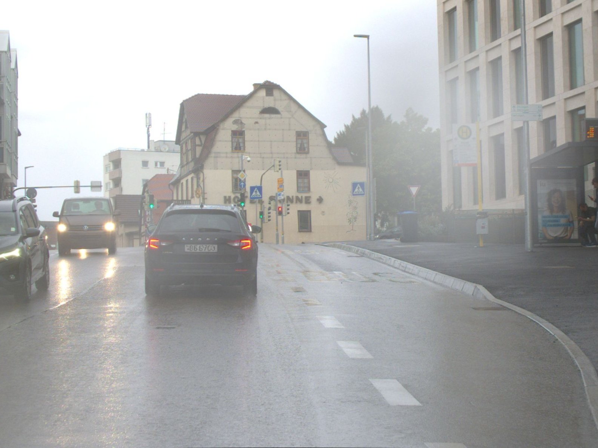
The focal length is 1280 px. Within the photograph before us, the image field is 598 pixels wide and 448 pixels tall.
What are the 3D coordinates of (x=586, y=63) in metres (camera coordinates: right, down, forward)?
(12.57, -6.97, 56.03)

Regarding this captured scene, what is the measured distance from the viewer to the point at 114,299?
1943 centimetres

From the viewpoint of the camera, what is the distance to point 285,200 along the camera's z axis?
79.2 metres

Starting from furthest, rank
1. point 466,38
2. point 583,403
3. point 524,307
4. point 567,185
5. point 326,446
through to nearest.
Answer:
point 466,38, point 567,185, point 524,307, point 583,403, point 326,446

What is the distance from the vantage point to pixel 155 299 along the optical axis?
1930 centimetres

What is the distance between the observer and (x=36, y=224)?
2085 cm

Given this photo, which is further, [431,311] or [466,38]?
[466,38]

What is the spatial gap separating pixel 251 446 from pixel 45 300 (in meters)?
12.2

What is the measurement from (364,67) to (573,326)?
177ft

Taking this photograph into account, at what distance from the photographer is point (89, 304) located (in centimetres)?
1869

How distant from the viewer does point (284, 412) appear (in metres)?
9.34

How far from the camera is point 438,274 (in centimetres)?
2720

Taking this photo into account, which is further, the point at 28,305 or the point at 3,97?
the point at 3,97

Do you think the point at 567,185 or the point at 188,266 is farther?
the point at 567,185

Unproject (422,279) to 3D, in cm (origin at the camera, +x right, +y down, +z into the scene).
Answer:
(249, 111, 2594)

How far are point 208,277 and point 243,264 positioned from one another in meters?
0.57

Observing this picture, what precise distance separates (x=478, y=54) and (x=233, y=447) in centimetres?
6001

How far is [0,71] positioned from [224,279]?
33010 mm

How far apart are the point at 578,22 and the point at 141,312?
42.5 m

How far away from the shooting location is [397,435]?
27.9 ft

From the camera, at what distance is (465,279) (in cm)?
2391

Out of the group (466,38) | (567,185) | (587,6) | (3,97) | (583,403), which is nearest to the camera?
(583,403)

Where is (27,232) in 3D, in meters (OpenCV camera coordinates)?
(-4.32, 0.13, 20.31)
